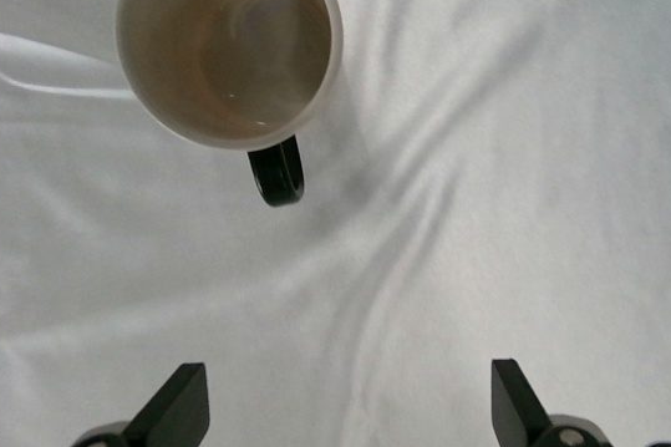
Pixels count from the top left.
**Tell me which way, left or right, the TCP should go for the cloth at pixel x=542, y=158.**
Right.

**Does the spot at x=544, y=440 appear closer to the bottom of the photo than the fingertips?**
Yes.

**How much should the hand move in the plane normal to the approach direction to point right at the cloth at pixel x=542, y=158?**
0.108 m right and 0.065 m up.

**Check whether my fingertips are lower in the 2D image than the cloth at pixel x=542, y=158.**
Yes.

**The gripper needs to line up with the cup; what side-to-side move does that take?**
0.071 m left.

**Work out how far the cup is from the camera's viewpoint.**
0.263 m.

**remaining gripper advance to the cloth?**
0.134 m.

